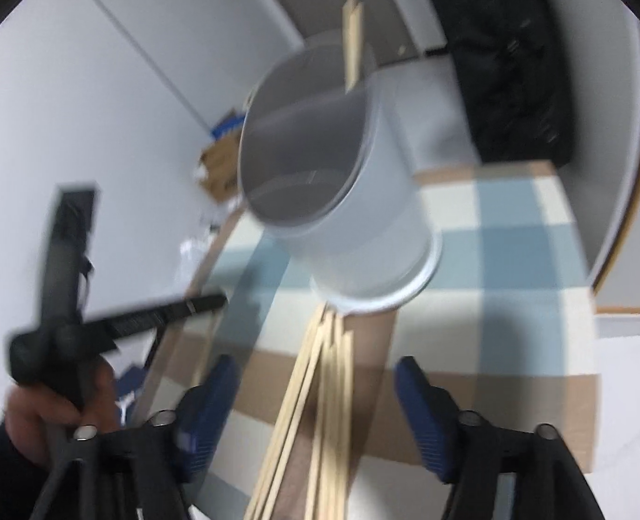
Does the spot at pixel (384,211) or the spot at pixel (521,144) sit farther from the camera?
spot at pixel (521,144)
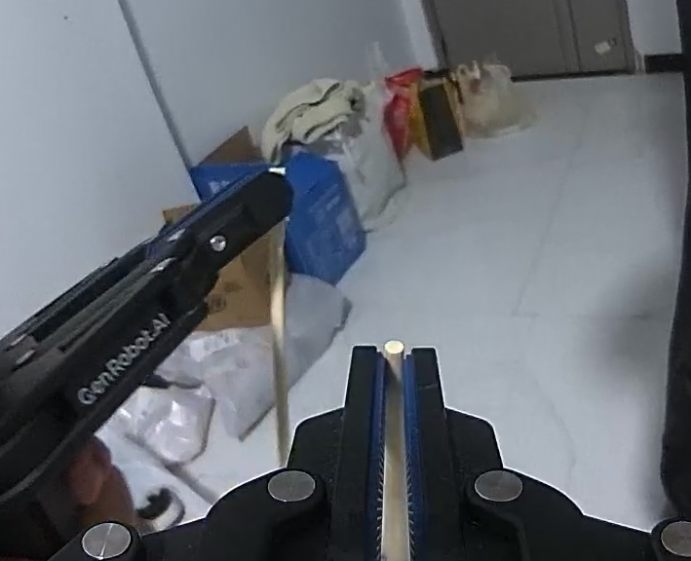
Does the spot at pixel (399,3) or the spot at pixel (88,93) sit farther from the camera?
spot at pixel (399,3)
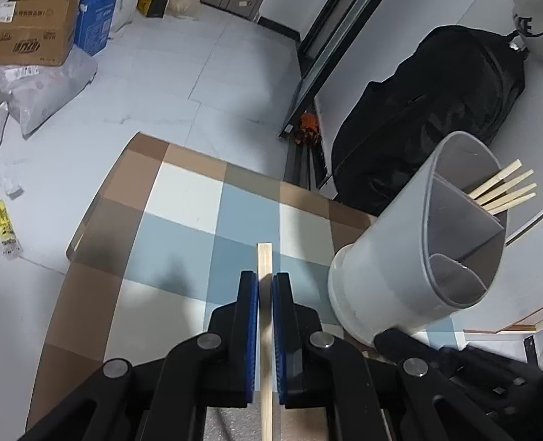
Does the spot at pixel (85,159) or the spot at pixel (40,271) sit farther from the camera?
spot at pixel (85,159)
